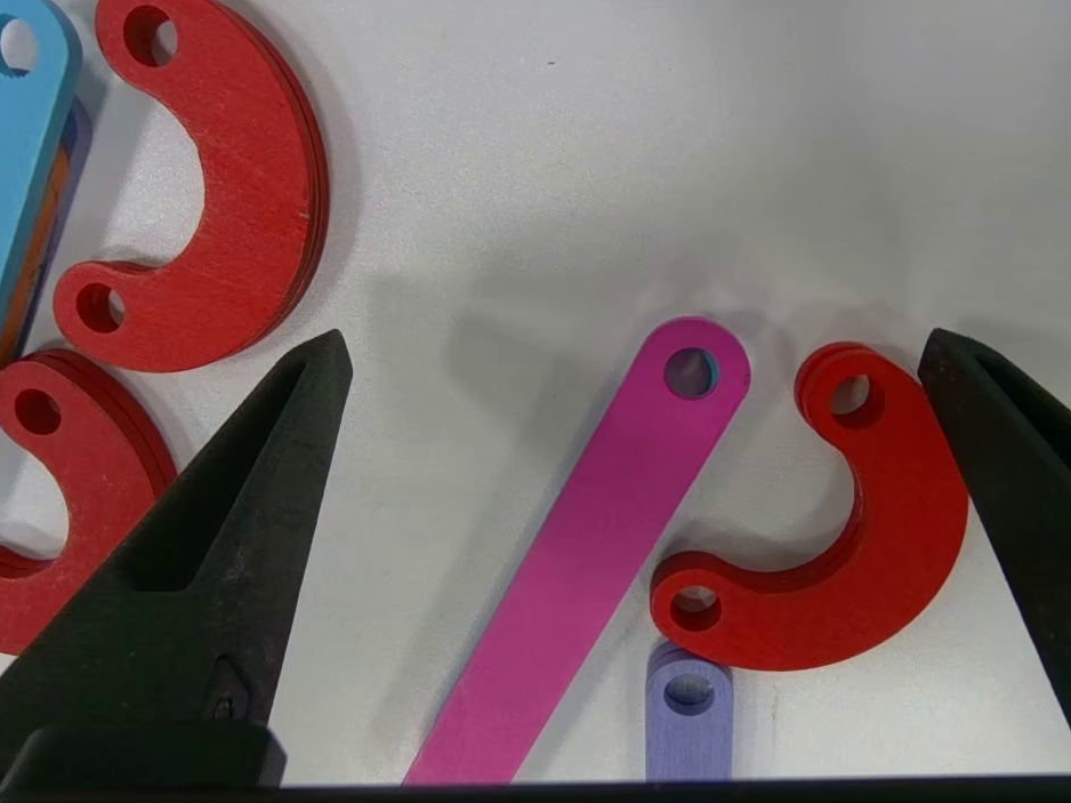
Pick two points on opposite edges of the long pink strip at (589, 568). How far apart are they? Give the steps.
Physical size ≈ 2.0 cm
Endpoints: (535, 538), (627, 590)
Size in pixels = sqrt((627 - 535)^2 + (590 - 538)^2) = 106 px
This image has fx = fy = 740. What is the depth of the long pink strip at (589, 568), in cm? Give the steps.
Distance from the camera = focal length * physical size / size in pixels = 740 * 2.0 / 106 = 14.0 cm
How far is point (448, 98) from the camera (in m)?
0.133
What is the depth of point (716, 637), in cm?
14.6
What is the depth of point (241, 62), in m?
0.126
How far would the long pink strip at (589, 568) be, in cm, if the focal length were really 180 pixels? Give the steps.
Distance from the camera = focal length * physical size / size in pixels = 180 * 2.0 / 106 = 3.4 cm
